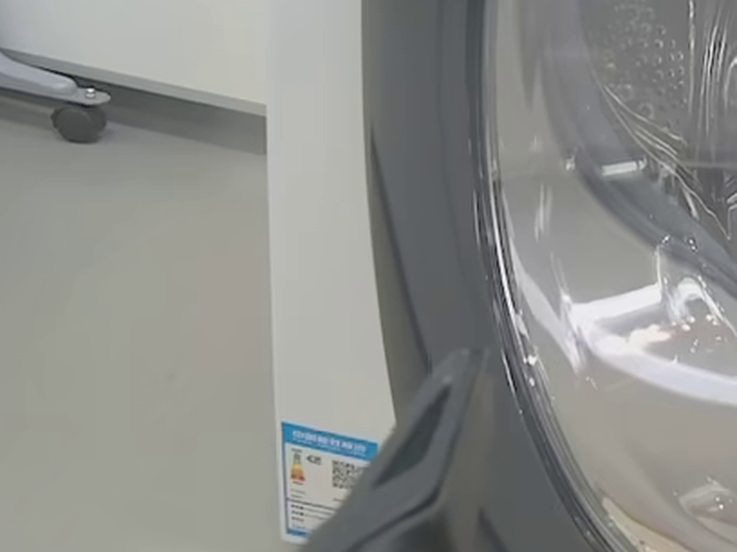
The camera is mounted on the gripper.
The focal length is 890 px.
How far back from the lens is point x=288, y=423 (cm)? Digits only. 61.0
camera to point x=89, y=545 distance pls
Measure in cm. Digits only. 71.7
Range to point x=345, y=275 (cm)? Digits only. 53.5
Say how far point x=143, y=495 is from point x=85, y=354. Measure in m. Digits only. 0.198
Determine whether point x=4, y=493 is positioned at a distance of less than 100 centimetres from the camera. Yep.
